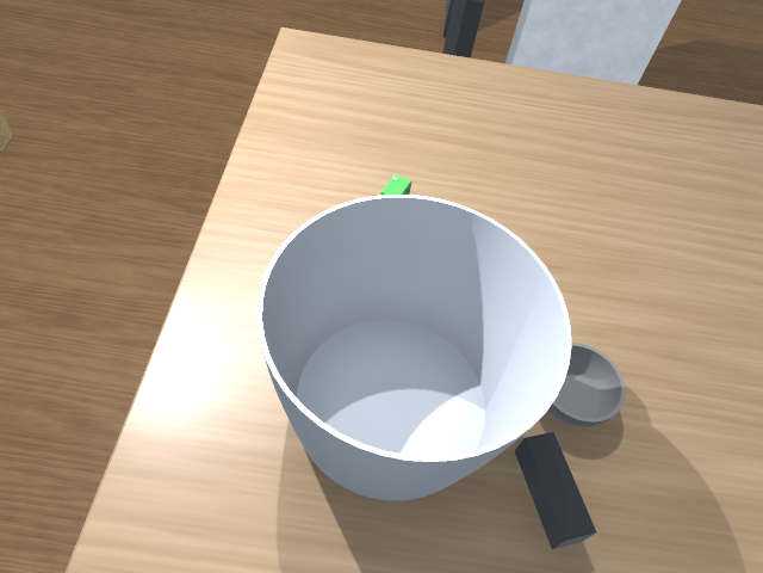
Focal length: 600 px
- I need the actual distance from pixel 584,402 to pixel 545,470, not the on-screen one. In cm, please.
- 7.7 centimeters
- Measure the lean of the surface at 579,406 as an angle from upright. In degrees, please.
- 90°
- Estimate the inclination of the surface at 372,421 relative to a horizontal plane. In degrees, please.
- 0°
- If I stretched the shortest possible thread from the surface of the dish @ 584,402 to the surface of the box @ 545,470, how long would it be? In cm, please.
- 1.6 centimeters
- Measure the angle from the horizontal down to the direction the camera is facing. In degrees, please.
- 54°
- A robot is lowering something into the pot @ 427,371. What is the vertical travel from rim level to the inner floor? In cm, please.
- 11.6 centimeters
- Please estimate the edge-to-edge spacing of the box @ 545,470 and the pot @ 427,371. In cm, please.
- 1.7 centimeters
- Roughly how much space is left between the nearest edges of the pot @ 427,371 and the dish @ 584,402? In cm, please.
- 2.8 centimeters
